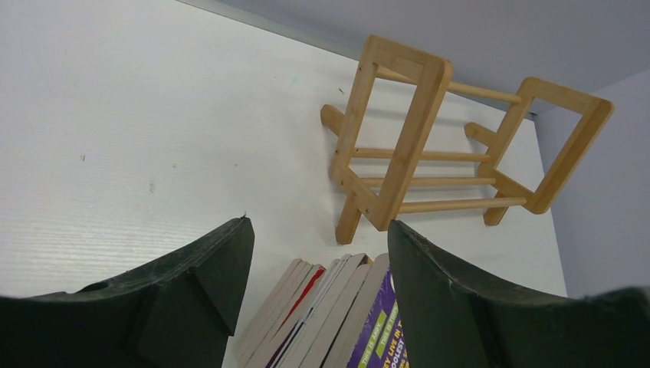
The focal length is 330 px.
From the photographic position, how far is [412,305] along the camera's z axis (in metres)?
0.10

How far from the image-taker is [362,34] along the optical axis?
583 mm

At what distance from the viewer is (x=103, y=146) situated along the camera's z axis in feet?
1.22

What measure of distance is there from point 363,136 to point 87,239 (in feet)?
1.31

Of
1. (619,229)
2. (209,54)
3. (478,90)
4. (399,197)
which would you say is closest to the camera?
(399,197)

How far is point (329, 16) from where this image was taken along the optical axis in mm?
539

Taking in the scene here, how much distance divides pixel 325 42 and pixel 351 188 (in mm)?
279

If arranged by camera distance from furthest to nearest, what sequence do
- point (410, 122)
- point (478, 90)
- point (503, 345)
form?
point (478, 90), point (410, 122), point (503, 345)

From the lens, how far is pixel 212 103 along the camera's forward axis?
1.460 feet

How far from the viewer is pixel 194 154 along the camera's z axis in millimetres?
417

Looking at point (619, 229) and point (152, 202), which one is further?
point (619, 229)

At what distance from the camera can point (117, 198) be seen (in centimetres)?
36.6

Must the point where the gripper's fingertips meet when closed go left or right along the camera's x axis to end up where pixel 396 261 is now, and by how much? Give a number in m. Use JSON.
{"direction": "right", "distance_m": 0.031}

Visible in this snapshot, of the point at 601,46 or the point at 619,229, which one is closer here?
the point at 601,46

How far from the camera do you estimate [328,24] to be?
0.56 meters

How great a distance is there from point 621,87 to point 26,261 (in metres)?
1.06

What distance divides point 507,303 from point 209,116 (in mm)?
444

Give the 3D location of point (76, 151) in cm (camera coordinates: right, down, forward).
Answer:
(-27.6, -4.0, 35.8)

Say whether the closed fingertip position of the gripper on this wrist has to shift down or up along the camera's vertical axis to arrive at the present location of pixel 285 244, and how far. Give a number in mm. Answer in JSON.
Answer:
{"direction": "down", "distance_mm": 59}

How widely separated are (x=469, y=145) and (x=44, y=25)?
2.281 ft

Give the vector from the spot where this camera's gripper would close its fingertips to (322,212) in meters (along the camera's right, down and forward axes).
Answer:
(-0.006, 0.020, 0.335)

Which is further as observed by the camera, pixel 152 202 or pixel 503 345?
pixel 152 202

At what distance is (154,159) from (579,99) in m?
0.61

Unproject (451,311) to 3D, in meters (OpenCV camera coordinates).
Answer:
(0.026, 0.026, 0.070)

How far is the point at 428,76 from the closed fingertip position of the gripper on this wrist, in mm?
239

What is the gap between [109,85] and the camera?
390mm

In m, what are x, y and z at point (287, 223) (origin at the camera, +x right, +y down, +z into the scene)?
(-0.057, 0.049, 0.455)
